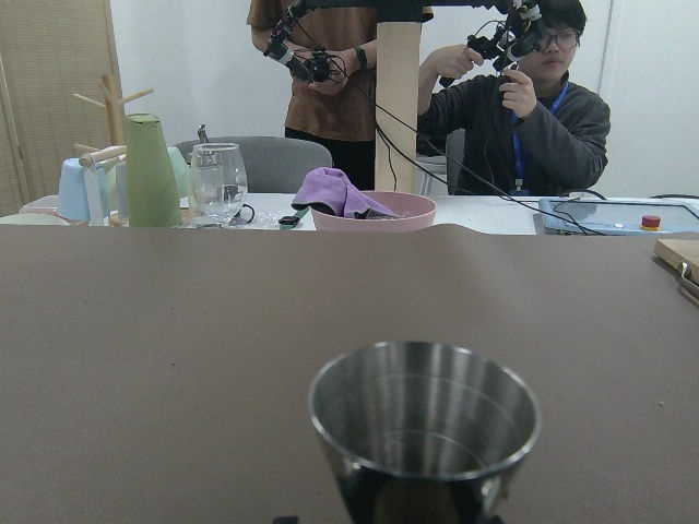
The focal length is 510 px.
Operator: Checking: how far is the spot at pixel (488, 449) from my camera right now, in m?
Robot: About 0.118 m.
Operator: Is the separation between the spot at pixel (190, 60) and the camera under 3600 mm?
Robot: Yes
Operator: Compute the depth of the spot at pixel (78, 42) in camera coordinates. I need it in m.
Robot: Close to 1.819 m.
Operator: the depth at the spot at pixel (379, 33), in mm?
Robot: Roughly 1093 mm.
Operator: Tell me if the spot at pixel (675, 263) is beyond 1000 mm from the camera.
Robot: No
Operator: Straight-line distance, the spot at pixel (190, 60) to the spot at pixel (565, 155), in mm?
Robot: Roughly 1800 mm in a straight line.
